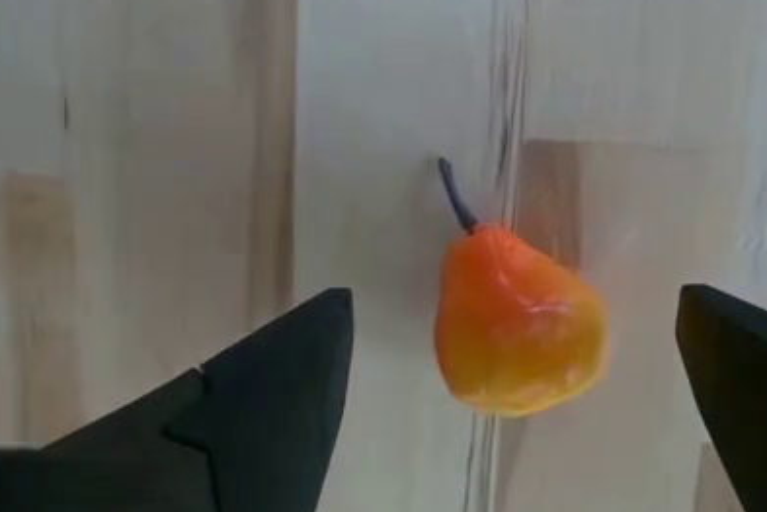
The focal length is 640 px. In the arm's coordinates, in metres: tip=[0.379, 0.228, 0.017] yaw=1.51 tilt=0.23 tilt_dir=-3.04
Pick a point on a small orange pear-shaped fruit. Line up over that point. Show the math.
Small orange pear-shaped fruit: at (512, 323)
Where the gripper would land: (529, 308)
Offset right in the picture ≈ -0.003 m
Offset up in the picture ≈ -0.001 m
Picture right, in the arm's axes = (cos(yaw), sin(yaw)) = (cos(1.51), sin(1.51)) = (0.061, 0.998)
Picture up, in the arm's axes = (-sin(yaw), cos(yaw)) = (-0.998, 0.061)
Move = offset right × picture right + offset up × picture up = -0.003 × (0.061, 0.998) + (-0.001) × (-0.998, 0.061) = (0.001, -0.003) m
Goal = tip + move = (0.379, 0.228) + (0.001, -0.003) = (0.380, 0.225) m
Length of the move = √(0.001² + (-0.003)²) = 0.003 m
Lined up before moving (within 0.02 m)? 0.003 < 0.02, so yes
